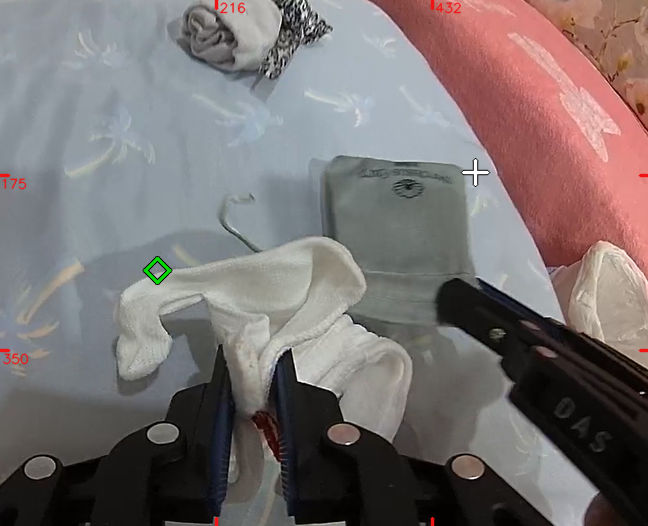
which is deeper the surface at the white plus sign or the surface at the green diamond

The surface at the white plus sign

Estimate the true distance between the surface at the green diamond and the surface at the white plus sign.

Roughly 25.8 centimetres

